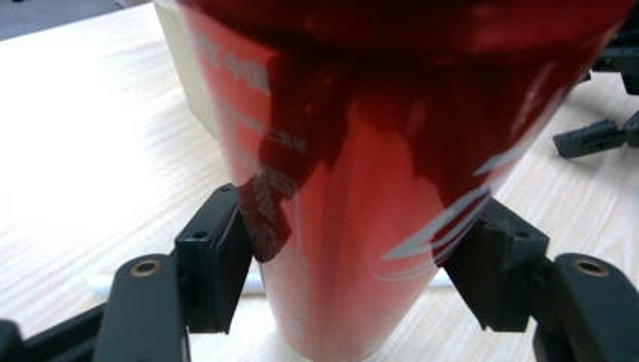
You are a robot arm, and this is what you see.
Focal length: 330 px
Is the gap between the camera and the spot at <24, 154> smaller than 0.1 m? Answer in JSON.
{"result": false}
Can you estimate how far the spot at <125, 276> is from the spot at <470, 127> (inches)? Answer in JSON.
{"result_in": 2.6}
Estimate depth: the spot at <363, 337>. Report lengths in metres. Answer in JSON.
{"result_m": 0.094}
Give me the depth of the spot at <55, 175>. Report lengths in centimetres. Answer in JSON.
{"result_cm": 23.1}
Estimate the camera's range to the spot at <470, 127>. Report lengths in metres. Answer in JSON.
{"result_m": 0.040}
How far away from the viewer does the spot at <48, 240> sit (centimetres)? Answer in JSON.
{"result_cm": 19.9}
